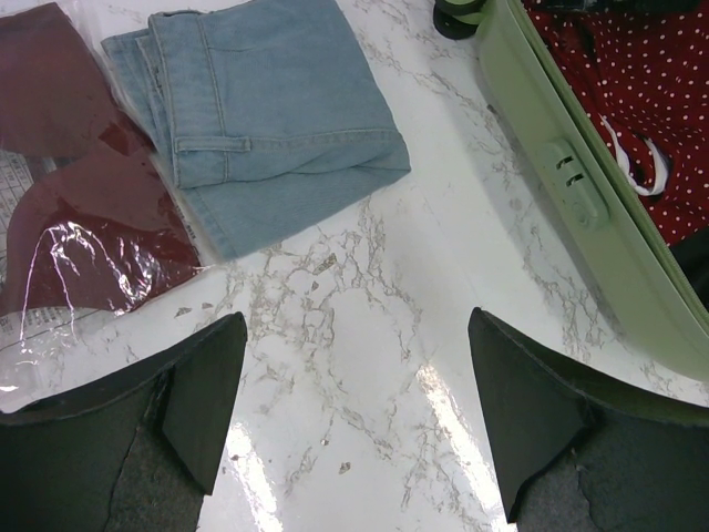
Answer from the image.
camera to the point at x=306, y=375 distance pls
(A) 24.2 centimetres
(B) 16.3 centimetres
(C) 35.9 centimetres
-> C
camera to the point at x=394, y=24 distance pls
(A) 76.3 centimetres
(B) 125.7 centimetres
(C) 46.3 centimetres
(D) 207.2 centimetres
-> C
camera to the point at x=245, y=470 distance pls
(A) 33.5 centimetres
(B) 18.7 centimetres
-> A
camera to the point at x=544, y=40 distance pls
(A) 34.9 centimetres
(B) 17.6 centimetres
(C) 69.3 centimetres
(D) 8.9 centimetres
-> A
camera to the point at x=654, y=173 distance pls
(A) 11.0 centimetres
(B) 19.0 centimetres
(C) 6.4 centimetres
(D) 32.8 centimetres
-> D
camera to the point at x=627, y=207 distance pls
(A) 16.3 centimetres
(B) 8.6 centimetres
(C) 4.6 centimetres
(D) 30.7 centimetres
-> D
